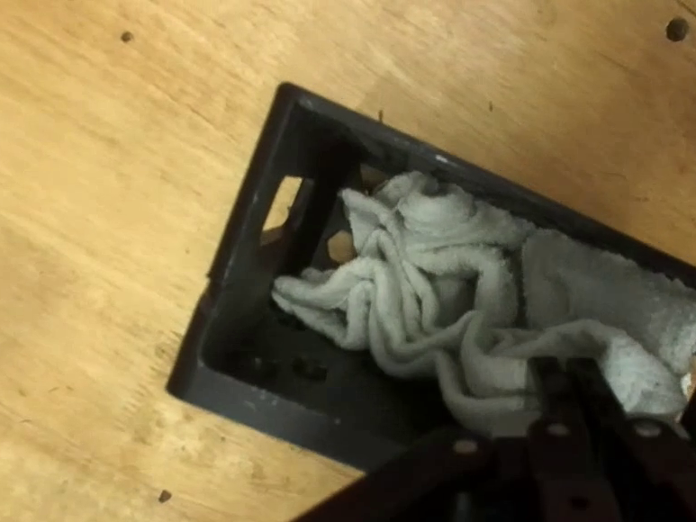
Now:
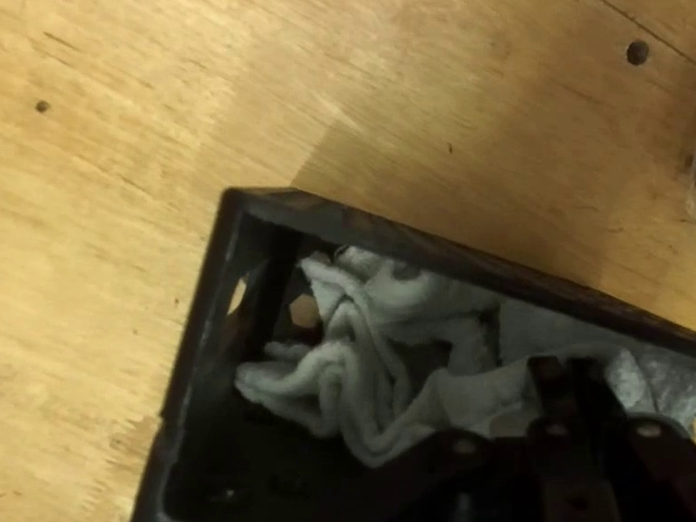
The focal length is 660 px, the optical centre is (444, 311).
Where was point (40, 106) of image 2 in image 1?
[125, 37]
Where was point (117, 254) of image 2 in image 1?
[178, 177]
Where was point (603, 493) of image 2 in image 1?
on the gripper
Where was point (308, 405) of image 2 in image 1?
[336, 319]
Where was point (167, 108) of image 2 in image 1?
[235, 47]
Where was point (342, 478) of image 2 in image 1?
[360, 377]
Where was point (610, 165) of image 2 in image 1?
[641, 135]
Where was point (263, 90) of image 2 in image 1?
[323, 38]
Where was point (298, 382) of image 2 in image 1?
[330, 292]
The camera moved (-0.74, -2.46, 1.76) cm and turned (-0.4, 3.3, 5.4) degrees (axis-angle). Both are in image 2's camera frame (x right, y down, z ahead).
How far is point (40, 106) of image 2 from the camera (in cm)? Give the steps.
Match in image 1: (125, 37)
Lens distortion: small
Without the rotation = (125, 37) rotated by (0.4, -3.3, -5.4) degrees = (50, 57)
Shift in y = 57 - 106 = -49 px
Pixels from centre = 57 - 311 = -254 px
Depth = (focal length · move down - pixels from centre · move ahead) / shift = (660 · (-2.46) - (-254) · 1.76) / (-49) = (-1623.6 - (-447.04)) / (-49) = -1176.56 / (-49) = 24.0 cm
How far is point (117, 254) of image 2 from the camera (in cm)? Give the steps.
Match in image 1: (178, 177)
Lens distortion: small
Without the rotation = (178, 177) rotated by (0.4, -3.3, -5.4) degrees = (120, 197)
Shift in y = 197 - 254 = -57 px
Pixels from centre = 197 - 311 = -114 px
Depth = (focal length · move down - pixels from centre · move ahead) / shift = (660 · (-2.46) - (-114) · 1.76) / (-57) = (-1623.6 - (-200.64)) / (-57) = -1422.96 / (-57) = 25.0 cm
